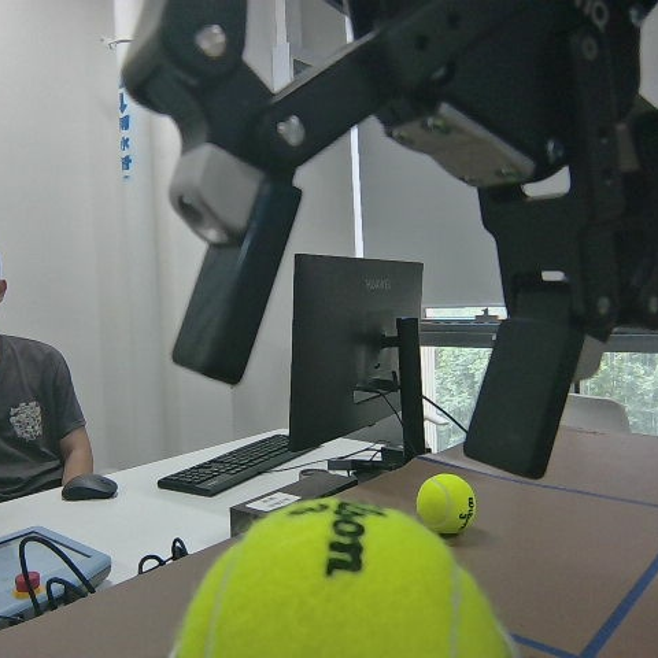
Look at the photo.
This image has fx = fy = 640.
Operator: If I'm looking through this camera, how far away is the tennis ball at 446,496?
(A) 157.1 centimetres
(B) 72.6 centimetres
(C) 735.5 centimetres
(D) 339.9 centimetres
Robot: (B) 72.6 centimetres
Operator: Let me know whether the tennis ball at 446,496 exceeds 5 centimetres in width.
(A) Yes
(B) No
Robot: (A) Yes
